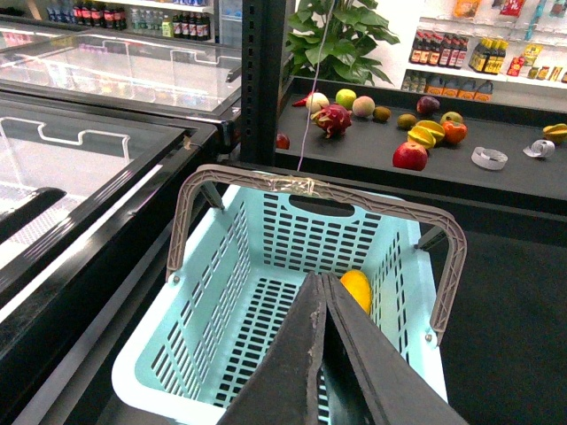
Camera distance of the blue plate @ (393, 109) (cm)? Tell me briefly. I don't see the blue plate anywhere in the frame.
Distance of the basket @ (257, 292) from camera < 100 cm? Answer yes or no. Yes.
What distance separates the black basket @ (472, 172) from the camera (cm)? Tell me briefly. I don't see the black basket anywhere in the frame.
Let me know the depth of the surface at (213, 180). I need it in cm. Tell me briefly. It's 36.1 cm away.
